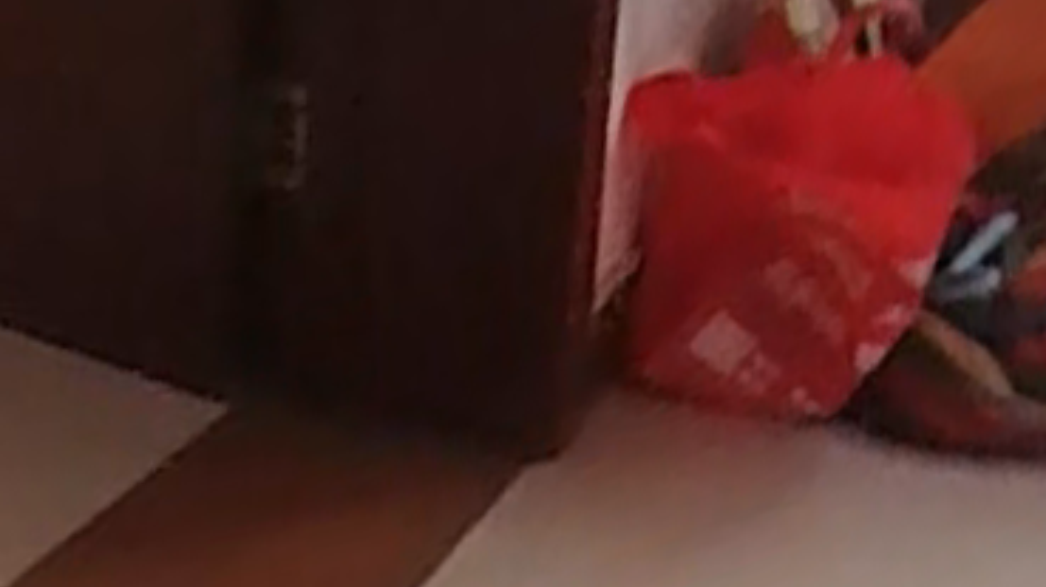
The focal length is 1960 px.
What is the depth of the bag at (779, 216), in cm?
184.2
